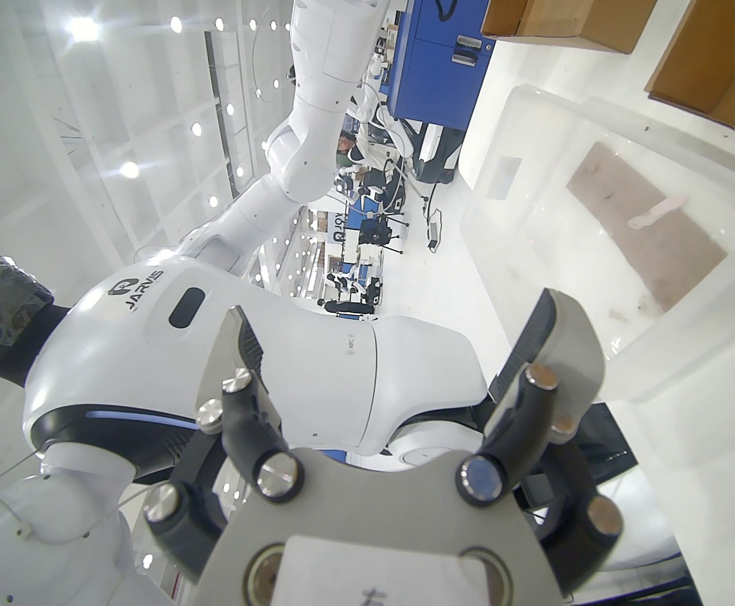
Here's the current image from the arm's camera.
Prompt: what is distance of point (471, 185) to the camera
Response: ~0.581 m

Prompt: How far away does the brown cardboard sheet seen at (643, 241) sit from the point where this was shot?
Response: ~0.247 m

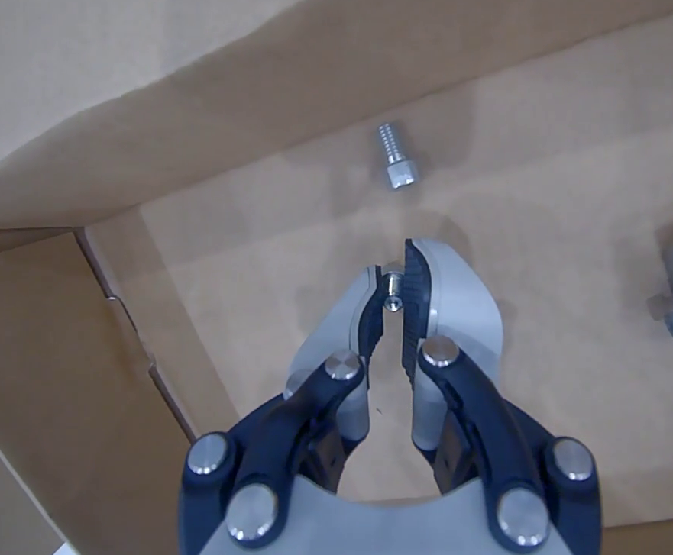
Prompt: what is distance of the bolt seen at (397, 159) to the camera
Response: ~0.116 m

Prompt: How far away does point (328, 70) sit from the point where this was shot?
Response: ~0.084 m

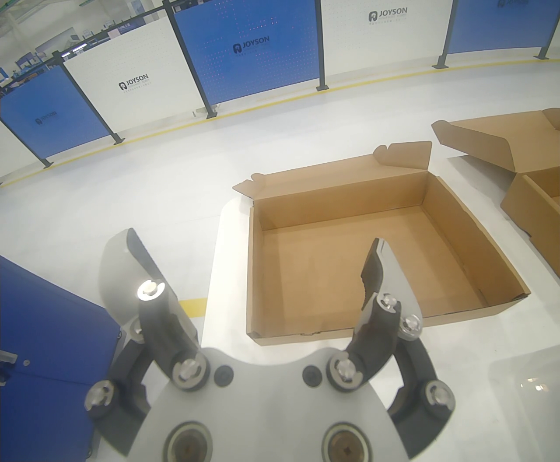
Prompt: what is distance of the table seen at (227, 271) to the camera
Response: ~0.376 m

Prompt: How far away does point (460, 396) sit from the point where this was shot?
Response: ~0.209 m

